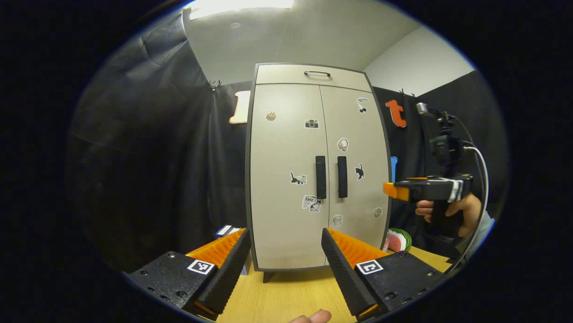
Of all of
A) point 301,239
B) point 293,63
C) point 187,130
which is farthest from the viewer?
point 187,130

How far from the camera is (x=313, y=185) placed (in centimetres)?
45.9

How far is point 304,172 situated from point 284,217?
17.6 centimetres

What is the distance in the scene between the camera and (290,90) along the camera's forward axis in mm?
509

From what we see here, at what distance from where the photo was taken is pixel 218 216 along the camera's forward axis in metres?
0.866

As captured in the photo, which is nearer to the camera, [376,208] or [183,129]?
[376,208]

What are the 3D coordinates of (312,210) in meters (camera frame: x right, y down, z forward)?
(0.084, 0.179, 0.450)

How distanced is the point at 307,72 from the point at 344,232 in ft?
2.387

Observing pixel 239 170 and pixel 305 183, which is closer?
pixel 305 183

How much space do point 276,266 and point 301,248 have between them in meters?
0.134

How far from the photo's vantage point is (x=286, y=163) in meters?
0.465

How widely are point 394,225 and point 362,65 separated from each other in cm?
259.9

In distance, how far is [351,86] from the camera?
0.523 meters

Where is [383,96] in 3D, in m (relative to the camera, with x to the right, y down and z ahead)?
(0.762, -0.590, 0.880)

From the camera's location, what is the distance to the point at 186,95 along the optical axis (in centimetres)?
59.3

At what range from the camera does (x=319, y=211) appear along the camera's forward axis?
450 millimetres

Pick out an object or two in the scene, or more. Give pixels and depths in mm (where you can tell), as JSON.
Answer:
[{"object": "shoe cabinet", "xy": [315, 168], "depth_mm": 466}, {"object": "worktop", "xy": [287, 293]}]

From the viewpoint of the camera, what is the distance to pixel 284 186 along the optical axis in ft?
1.494
